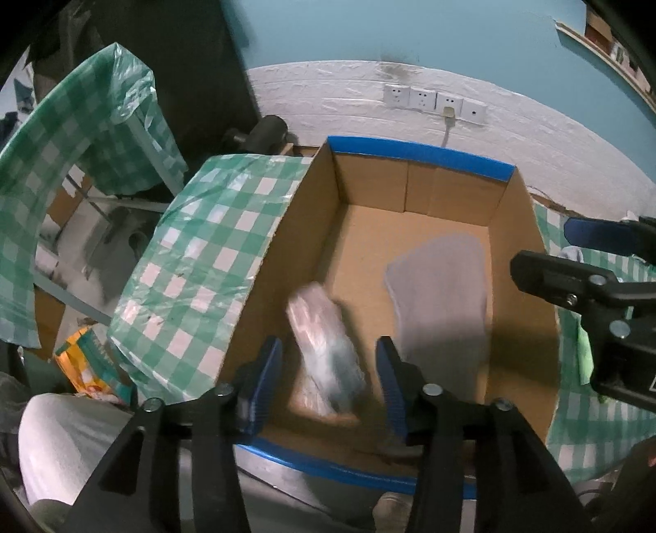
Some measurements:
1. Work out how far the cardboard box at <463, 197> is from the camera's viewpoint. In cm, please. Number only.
26.5
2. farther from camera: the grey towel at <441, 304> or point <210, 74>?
point <210, 74>
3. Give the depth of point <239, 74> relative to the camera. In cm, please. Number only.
63.7
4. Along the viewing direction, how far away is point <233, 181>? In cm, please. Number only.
39.1
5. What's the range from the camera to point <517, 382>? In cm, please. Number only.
15.0
